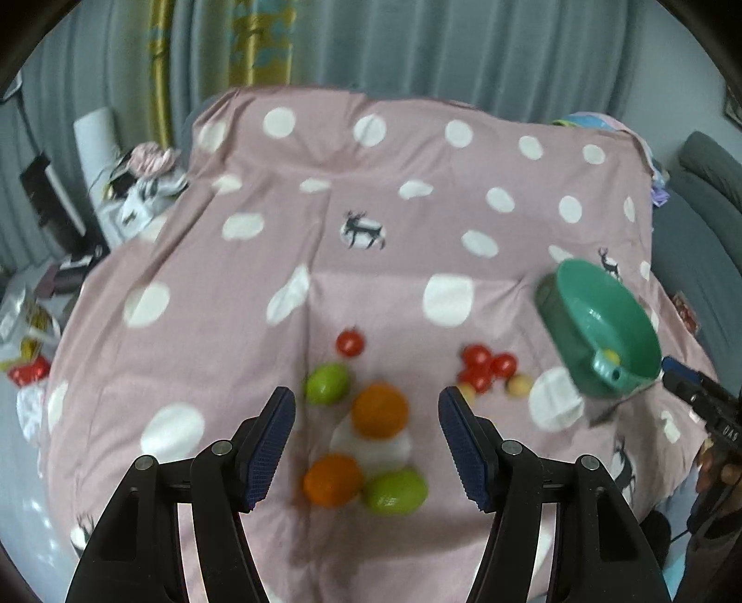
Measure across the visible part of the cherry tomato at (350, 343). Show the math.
Physical size ≈ 2.7 cm
Edges: (335, 343), (364, 343)
Apparent size = 364 - 335 = 29 px
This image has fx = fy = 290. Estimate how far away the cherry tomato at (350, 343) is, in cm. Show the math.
Distance = focal length × physical size / apparent size = 290 × 2.7 / 29 = 27.0 cm
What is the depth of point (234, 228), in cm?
38.7
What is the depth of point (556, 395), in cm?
24.4
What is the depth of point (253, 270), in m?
0.339
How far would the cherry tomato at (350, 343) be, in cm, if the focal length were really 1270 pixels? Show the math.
Distance = focal length × physical size / apparent size = 1270 × 2.7 / 29 = 118.2 cm
